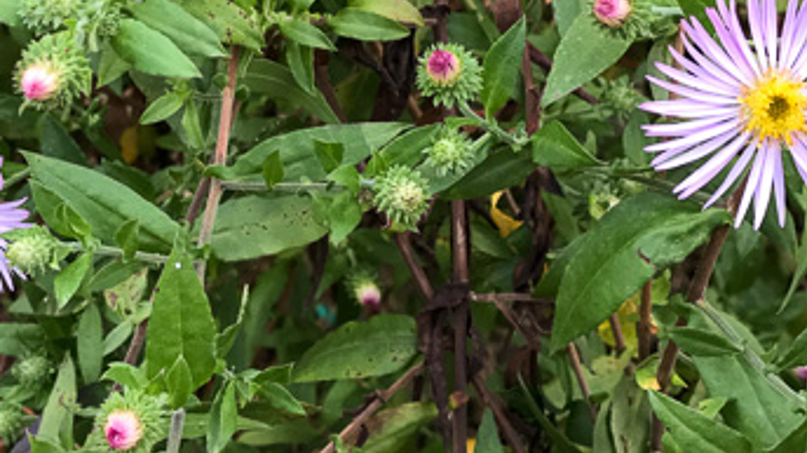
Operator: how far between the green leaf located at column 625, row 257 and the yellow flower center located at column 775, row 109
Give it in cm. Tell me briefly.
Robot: Around 4.1 centimeters, point to point.
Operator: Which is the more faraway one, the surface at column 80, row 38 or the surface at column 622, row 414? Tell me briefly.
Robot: It would be the surface at column 622, row 414.
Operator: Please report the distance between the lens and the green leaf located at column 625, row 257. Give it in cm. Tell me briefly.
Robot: Somewhere near 39.1 centimeters.
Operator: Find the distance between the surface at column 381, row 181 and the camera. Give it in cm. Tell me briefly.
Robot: Depth: 39.4 centimeters.
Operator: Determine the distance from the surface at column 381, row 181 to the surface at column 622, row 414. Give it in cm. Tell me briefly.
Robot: 8.5 centimeters
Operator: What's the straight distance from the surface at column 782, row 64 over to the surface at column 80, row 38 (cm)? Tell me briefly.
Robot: About 13.5 centimeters, straight-line.
